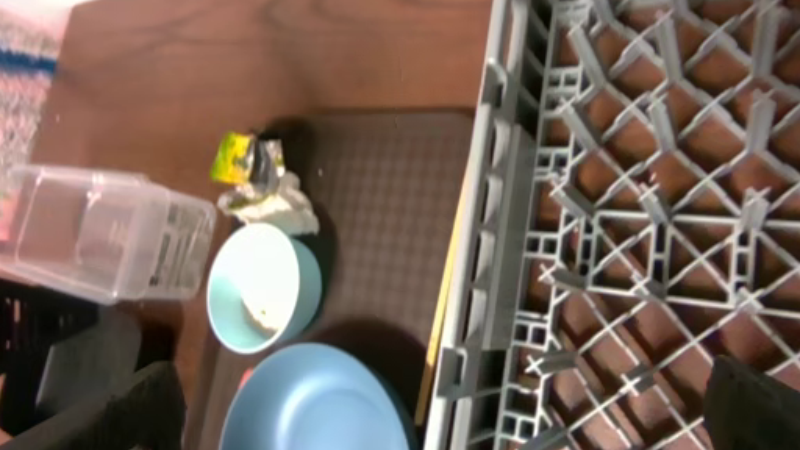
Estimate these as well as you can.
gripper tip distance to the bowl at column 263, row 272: 449 millimetres.
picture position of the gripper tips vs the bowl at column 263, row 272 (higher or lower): Lower.
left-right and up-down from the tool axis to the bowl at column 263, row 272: Left: 187 millimetres, down: 188 millimetres.
